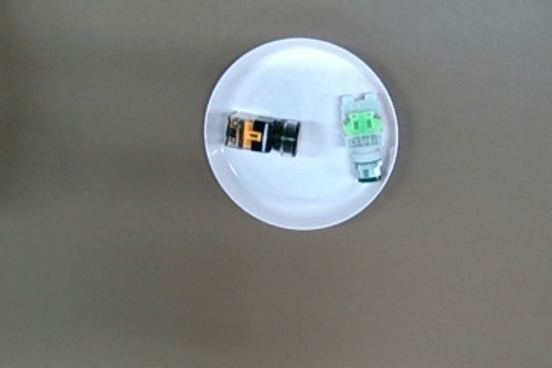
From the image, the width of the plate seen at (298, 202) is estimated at 19 centimetres.
